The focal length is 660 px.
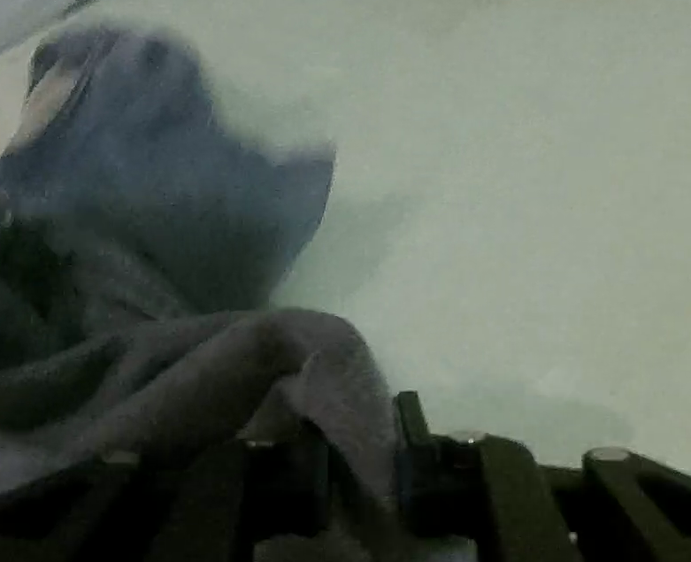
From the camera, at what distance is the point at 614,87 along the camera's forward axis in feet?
0.908

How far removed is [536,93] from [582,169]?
0.058 meters

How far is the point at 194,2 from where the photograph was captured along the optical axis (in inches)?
18.01

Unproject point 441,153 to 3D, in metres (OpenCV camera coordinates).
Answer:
(0.040, -0.053, 0.270)

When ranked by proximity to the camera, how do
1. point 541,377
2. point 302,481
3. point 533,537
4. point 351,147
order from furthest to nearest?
point 351,147
point 541,377
point 302,481
point 533,537

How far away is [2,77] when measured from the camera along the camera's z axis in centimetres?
46.1

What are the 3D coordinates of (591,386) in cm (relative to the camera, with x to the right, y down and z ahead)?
(7.3, 3.2, 18.5)

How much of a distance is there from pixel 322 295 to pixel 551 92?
14.6cm

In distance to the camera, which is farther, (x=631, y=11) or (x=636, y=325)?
(x=631, y=11)

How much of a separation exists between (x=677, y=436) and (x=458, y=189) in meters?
0.128

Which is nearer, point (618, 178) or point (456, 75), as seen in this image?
point (618, 178)

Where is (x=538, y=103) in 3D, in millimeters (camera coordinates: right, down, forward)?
(86, -79, 279)

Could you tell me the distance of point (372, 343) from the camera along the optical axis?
0.214 meters

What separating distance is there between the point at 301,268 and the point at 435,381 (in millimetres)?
72

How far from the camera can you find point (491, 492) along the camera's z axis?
7.8cm

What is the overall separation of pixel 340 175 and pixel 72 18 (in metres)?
0.383

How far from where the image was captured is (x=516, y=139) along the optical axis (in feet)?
0.874

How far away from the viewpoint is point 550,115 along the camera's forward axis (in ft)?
0.893

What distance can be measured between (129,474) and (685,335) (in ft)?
0.565

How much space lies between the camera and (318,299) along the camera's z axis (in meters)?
0.232

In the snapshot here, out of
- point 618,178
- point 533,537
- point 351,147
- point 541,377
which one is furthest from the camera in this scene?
point 351,147

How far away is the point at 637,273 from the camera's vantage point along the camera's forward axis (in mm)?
207
